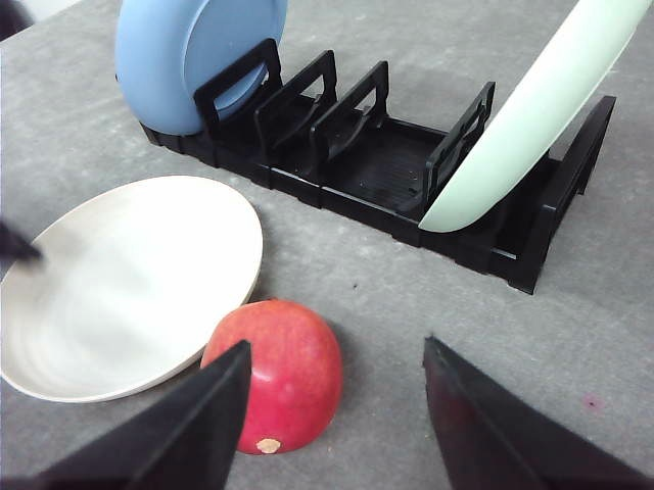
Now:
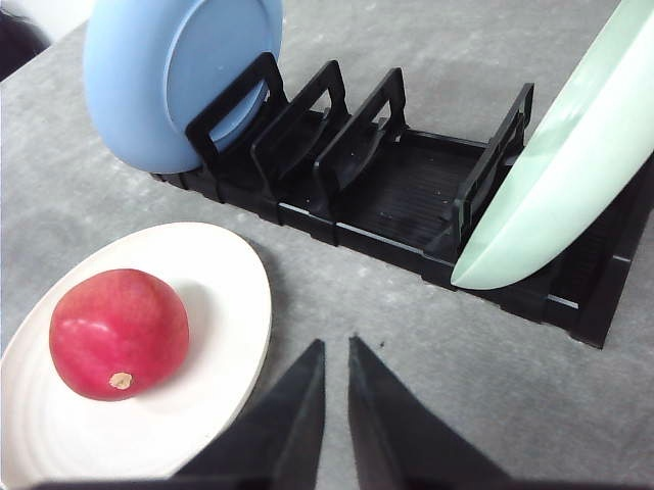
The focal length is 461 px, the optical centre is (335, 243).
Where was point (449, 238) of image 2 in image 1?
[417, 200]
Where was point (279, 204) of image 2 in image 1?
[271, 169]
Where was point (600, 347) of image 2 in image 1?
[531, 293]
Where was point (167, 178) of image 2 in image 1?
[165, 142]
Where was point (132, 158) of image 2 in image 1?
[145, 115]
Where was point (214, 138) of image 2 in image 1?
[217, 106]
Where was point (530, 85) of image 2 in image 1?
[492, 83]
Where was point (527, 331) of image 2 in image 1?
[474, 279]
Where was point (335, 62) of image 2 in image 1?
[331, 52]
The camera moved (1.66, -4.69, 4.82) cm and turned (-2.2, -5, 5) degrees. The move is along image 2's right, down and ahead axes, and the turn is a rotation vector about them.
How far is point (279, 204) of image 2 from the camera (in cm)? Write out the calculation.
Match in image 1: (271, 169)
Lens distortion: small
Without the rotation = (271, 169) rotated by (2.2, 5, -5) degrees = (304, 156)
Disparity in y = 156 − 204 = -48 px
Pixels from centre = 156 − 243 = -87 px
Depth = (focal length × move down − pixels from centre × move ahead) ÷ disparity = (461 × (-4.69) − (-87) × 4.82) ÷ (-48) = (-2162.09 − (-419.34)) ÷ (-48) = -1742.75 ÷ (-48) = 36.3 cm
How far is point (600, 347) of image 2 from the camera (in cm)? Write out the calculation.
Match in image 1: (531, 293)
Lens distortion: small
Without the rotation = (531, 293) rotated by (2.2, 5, -5) degrees = (583, 257)
Disparity in y = 257 − 347 = -90 px
Pixels from centre = 257 − 243 = 14 px
Depth = (focal length × move down − pixels from centre × move ahead) ÷ disparity = (461 × (-4.69) − 14 × 4.82) ÷ (-90) = (-2162.09 − 67.48) ÷ (-90) = -2229.57 ÷ (-90) = 24.8 cm
